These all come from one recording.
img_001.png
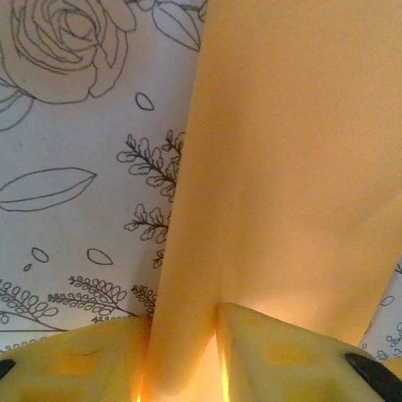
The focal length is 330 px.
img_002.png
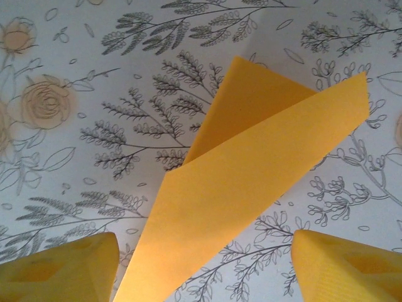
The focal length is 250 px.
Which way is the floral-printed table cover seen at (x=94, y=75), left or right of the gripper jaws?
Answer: left
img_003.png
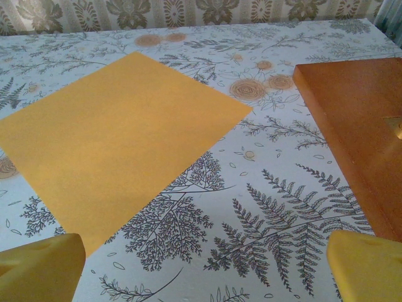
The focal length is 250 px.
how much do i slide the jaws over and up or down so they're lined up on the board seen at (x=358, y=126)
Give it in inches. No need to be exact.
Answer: right 5 and up 0
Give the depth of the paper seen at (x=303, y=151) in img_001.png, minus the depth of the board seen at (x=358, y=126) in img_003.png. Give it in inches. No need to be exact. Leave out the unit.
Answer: -5
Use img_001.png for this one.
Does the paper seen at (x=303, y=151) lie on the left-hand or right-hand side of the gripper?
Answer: right
